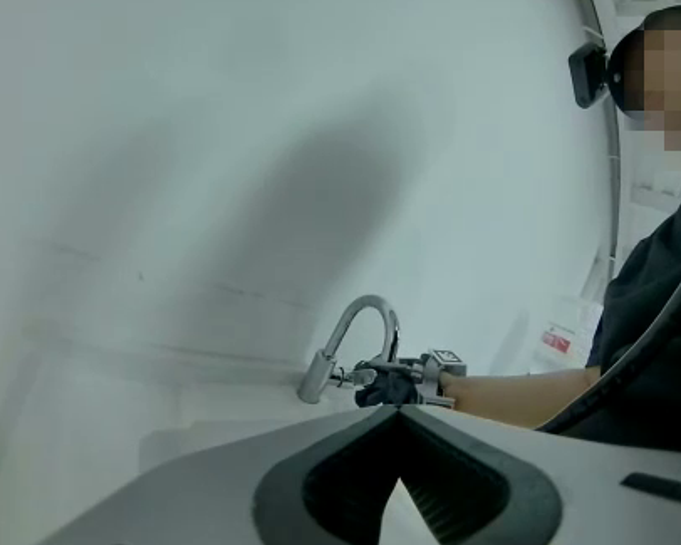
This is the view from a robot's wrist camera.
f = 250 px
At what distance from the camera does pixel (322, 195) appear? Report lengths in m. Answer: 0.438
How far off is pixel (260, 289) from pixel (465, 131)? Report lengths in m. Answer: 0.585
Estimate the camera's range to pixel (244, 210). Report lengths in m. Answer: 0.388
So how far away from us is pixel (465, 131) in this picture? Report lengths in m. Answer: 0.530
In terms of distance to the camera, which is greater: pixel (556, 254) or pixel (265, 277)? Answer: pixel (556, 254)
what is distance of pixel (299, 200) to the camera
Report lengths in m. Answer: 0.423
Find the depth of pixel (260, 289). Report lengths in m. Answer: 0.442
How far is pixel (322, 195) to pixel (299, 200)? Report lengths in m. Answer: 0.043
